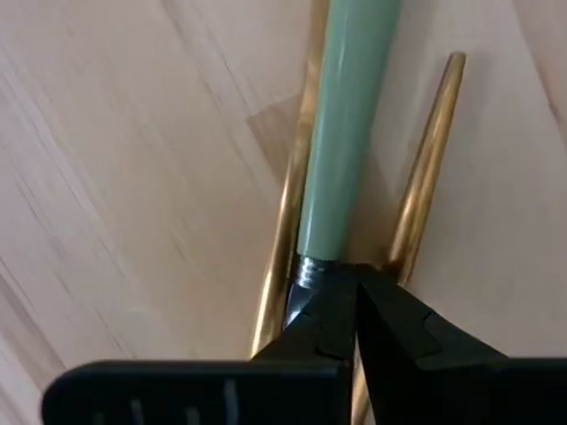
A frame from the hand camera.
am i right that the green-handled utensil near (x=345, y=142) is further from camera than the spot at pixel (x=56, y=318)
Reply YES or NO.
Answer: NO
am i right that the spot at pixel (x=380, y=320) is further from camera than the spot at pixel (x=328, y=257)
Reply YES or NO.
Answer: NO
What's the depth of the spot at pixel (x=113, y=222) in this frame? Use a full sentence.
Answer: The spot at pixel (x=113, y=222) is at a depth of 11.7cm.
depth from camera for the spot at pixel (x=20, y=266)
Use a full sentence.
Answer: The spot at pixel (x=20, y=266) sits 12.0cm from the camera.
